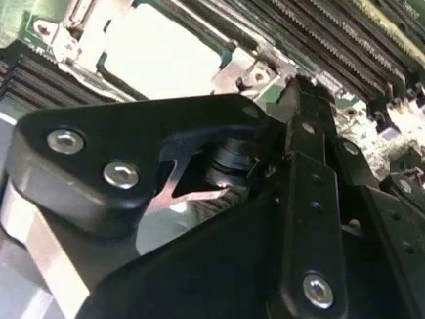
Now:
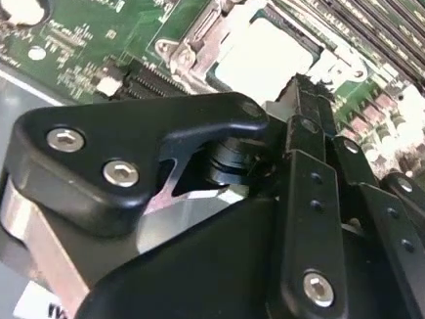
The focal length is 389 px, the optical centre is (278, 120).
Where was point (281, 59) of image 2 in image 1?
[184, 55]
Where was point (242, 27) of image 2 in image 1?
[124, 13]
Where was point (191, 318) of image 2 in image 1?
on the gripper
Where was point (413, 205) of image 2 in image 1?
on the gripper
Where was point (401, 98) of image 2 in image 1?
[351, 113]
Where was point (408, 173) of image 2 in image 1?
hidden
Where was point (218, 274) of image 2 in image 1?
on the gripper
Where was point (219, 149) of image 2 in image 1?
on the gripper
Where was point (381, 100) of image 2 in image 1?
hidden
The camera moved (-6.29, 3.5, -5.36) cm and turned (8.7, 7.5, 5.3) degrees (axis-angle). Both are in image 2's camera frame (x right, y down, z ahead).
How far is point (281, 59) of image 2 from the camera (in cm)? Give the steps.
In image 1: (184, 55)
Lens distortion: small
Without the rotation = (184, 55) rotated by (-8.7, -7.5, -5.3) degrees = (126, 125)
Shift in x = 126 - 281 = -155 px
Pixels from centre = 126 - 278 = -152 px
Depth = (focal length * move right - pixels from centre * move ahead) / shift = (389 * (-6.29) - (-152) * (-5.36)) / (-155) = (-2446.81 - 814.72) / (-155) = -3261.53 / (-155) = 21.0 cm
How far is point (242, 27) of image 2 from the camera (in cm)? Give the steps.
In image 1: (124, 13)
Lens distortion: small
Without the rotation = (124, 13) rotated by (-8.7, -7.5, -5.3) degrees = (60, 87)
Shift in x = 60 - 242 = -182 px
Pixels from centre = 60 - 278 = -218 px
Depth = (focal length * move right - pixels from centre * move ahead) / shift = (389 * (-6.29) - (-218) * (-5.36)) / (-182) = (-2446.81 - 1168.48) / (-182) = -3615.29 / (-182) = 19.9 cm
